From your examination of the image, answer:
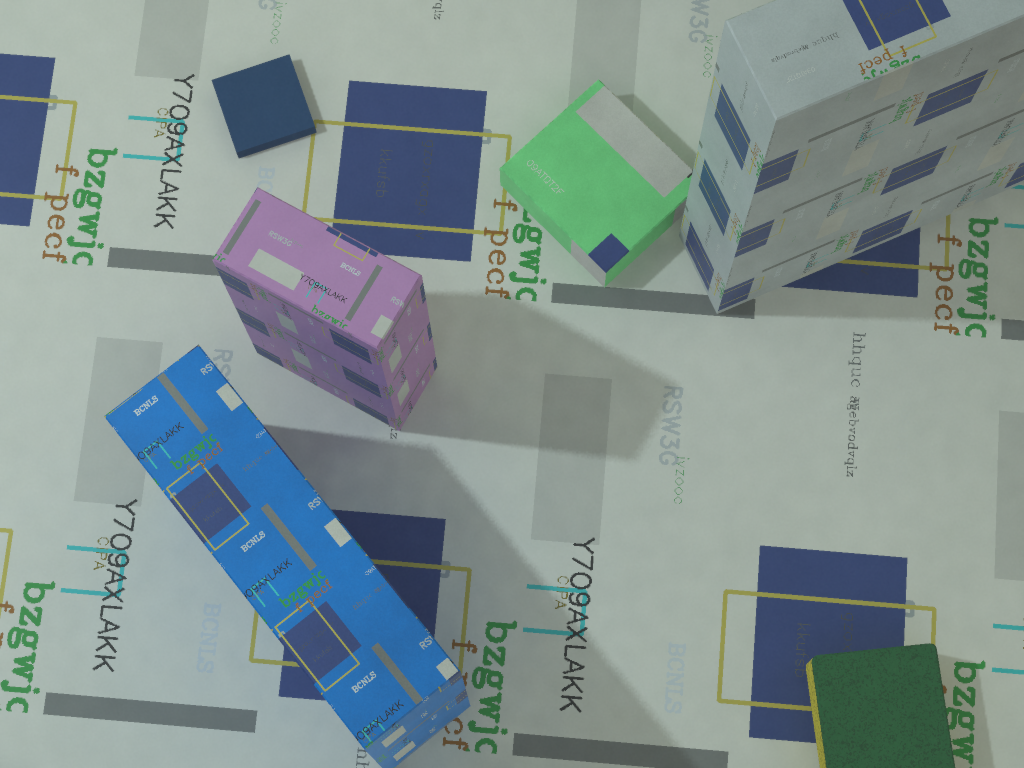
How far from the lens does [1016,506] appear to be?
1124mm

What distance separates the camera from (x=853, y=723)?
41.93 inches

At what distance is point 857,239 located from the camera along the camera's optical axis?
1.129 metres

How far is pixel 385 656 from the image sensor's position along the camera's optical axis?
948 millimetres

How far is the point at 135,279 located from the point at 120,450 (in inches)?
3.88

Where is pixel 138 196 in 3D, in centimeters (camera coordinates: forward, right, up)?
(117.3, -21.2, 10.7)

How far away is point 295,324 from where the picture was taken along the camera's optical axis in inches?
40.23

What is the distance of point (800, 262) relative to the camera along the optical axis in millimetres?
1123

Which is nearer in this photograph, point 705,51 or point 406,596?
point 406,596

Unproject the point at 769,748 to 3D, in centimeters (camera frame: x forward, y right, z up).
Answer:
(109.2, 13.6, -19.3)

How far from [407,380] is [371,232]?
12.1 centimetres

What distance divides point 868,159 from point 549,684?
327 millimetres

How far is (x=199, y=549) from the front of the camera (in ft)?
3.680

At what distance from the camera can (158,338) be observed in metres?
1.152

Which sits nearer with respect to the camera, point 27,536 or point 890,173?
point 890,173

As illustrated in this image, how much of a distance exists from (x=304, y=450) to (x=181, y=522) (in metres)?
0.077

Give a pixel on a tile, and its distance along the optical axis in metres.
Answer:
(264, 106), 1.176 metres

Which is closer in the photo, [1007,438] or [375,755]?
[375,755]
